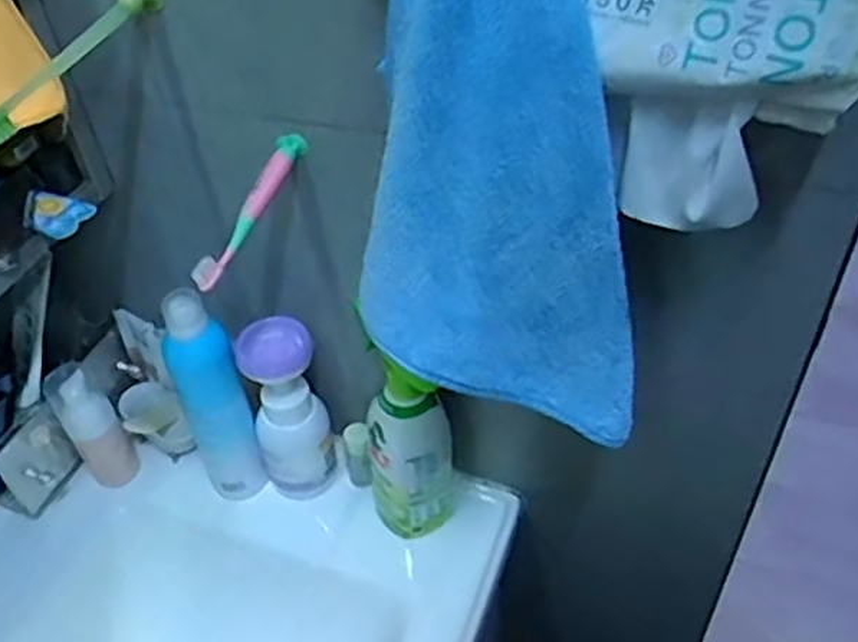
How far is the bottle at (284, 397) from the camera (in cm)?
74.5
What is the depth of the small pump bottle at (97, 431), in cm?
79.6
